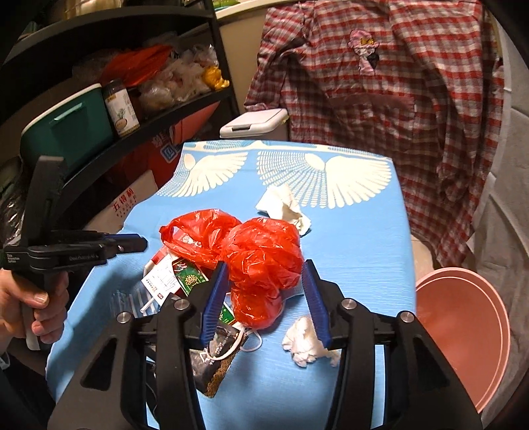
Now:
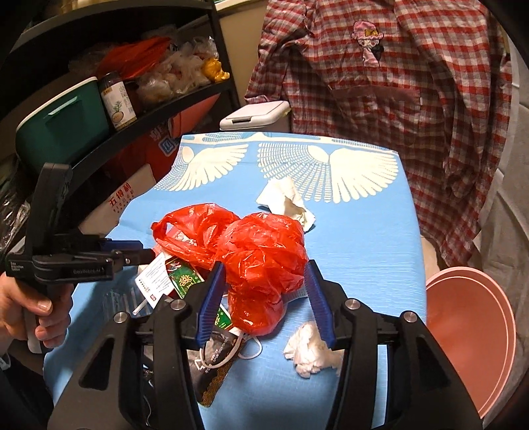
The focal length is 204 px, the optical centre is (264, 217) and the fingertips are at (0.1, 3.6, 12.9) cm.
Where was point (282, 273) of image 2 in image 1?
[280, 270]
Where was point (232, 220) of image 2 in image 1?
[235, 224]
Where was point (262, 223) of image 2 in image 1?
[262, 227]
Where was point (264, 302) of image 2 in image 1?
[264, 297]
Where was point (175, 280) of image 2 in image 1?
[181, 280]
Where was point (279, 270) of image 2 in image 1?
[278, 267]
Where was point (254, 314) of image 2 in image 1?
[255, 308]
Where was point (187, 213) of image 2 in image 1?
[193, 218]
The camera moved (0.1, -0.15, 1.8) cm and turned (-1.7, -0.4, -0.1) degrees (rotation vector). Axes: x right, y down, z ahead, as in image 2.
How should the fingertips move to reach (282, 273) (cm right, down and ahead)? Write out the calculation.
In image 1: (280, 270)
Lens distortion: small
Corrected for the turn = (280, 270) rotated by (1.7, 0.4, 0.1) degrees = (281, 264)
Parallax in y = 264 - 273 = -9 px, too small to triangulate
Depth ~ 12.6 cm
Right of the camera = (x - centre x) * depth / focal length = (282 - 264) * 12.6 / 204 = 1.1 cm
Down from the camera = (y - centre y) * depth / focal length = (273 - 217) * 12.6 / 204 = 3.5 cm
From the fingertips = (right, down, depth) - fingertips = (1.1, 3.5, 12.6) - (0.1, 3.6, 12.9) = (1.0, -0.1, -0.3) cm
Between the fingers? yes
